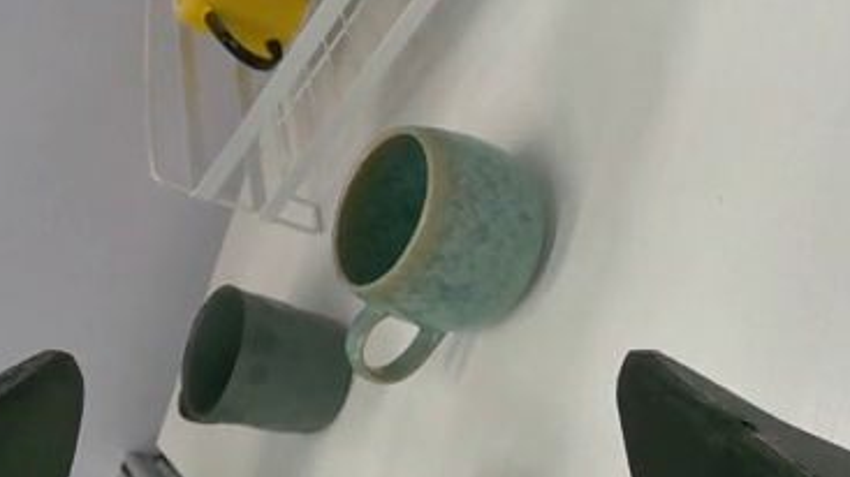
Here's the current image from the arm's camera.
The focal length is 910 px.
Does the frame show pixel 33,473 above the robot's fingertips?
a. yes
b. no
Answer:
b.
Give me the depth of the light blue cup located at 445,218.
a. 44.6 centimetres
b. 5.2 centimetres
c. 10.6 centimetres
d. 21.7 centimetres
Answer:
a.
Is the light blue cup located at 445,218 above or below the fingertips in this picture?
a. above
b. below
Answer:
a.
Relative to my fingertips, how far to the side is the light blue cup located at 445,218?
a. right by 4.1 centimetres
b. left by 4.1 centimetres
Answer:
a.
